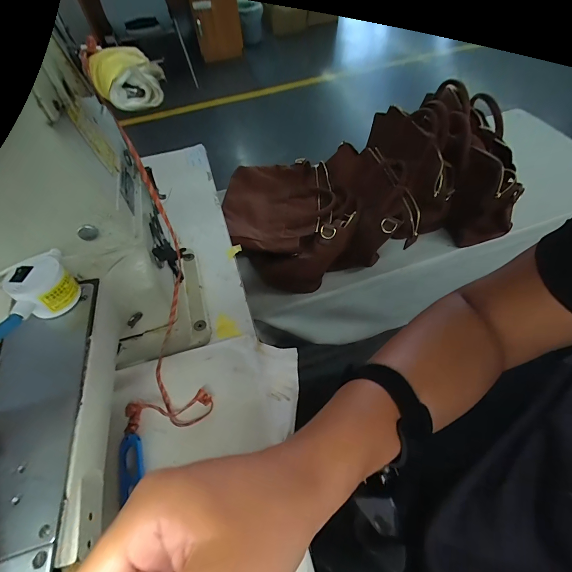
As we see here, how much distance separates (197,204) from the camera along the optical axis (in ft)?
1.828

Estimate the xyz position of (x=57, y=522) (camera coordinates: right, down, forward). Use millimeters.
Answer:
(-116, 120, 163)

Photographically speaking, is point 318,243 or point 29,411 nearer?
point 29,411

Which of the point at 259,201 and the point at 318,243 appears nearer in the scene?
the point at 318,243

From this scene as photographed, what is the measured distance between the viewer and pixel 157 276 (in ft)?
0.989

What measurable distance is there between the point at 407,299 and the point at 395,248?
6.54 inches

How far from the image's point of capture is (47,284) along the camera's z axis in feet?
0.733

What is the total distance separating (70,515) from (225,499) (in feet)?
0.300

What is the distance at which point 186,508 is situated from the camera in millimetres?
143

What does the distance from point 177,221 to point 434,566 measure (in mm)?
575

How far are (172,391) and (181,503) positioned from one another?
8.08 inches

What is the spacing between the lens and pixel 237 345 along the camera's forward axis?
369mm

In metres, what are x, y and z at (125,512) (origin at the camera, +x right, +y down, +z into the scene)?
(-0.071, 0.101, 0.143)

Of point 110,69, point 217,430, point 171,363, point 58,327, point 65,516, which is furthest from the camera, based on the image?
point 171,363

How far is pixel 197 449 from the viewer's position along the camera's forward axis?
302 mm

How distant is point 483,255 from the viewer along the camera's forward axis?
0.772 m

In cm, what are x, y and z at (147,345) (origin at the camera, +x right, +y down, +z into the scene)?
(-15.3, 6.6, 35.5)

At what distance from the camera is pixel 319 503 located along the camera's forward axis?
161 millimetres

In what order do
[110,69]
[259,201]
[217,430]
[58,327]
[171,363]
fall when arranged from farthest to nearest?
[259,201]
[171,363]
[217,430]
[58,327]
[110,69]

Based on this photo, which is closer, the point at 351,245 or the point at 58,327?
the point at 58,327

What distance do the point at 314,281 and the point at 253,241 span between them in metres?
0.153

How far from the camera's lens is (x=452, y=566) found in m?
0.360

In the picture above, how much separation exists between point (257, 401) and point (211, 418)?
0.157 ft
